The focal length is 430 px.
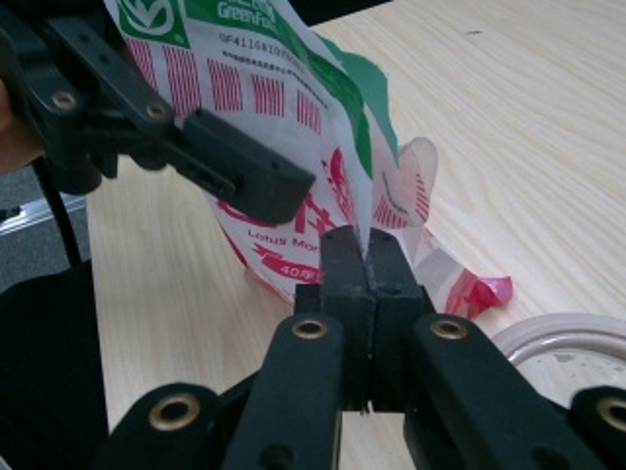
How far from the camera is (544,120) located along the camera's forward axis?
31.8 centimetres

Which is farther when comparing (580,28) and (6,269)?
(6,269)

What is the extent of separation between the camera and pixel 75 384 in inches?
10.67

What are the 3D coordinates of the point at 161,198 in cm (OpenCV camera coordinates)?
(-11.1, -2.7, 31.4)

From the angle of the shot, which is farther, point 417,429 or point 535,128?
point 535,128

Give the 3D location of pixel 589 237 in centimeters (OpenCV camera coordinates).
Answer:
(16.4, 0.2, 24.8)

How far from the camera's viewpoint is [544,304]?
22.5 centimetres

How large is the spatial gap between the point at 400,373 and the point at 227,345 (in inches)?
6.69

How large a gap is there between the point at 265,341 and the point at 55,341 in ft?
0.524

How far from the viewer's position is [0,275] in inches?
43.49

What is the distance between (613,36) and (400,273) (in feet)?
1.412

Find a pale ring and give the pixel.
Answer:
(609,339)

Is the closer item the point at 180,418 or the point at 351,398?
the point at 180,418

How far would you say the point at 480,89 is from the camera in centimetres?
35.2

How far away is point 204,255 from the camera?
10.80 inches

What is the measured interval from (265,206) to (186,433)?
0.092 m

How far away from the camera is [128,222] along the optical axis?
302 millimetres

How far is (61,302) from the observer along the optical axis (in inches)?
12.33
